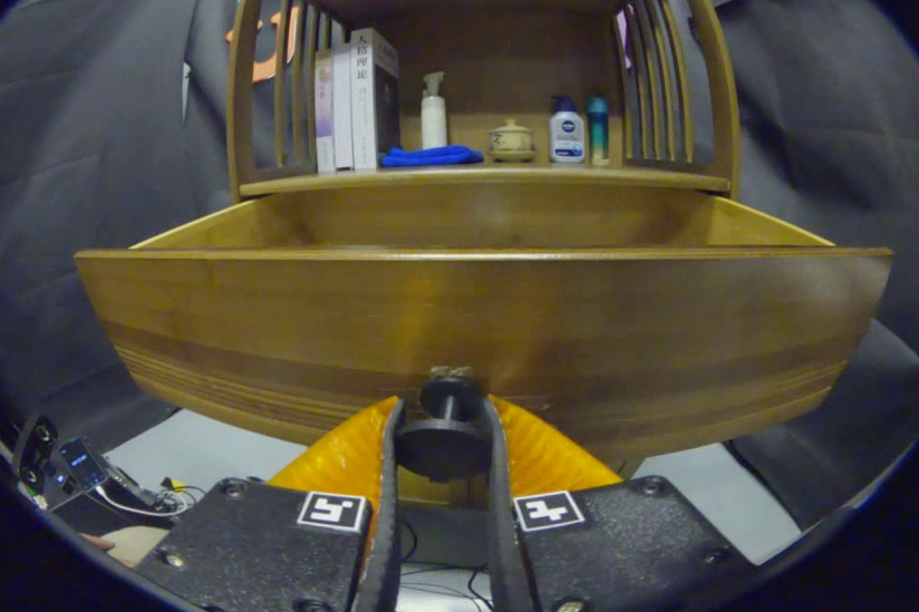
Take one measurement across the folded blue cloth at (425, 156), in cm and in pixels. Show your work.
Physical size ≈ 16.3 cm
Edge pixels: (380, 158), (481, 154)
Size in the image = √((481 - 380)² + (158 - 154)²) = 101 px
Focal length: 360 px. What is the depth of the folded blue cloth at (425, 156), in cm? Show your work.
Distance = focal length × physical size / size in the image = 360 × 16.3 / 101 = 58.1 cm
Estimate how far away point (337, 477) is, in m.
0.083
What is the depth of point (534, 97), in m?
0.601
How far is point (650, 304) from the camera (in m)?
0.138
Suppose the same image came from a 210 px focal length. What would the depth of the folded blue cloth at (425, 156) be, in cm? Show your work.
Distance = focal length × physical size / size in the image = 210 × 16.3 / 101 = 33.9 cm
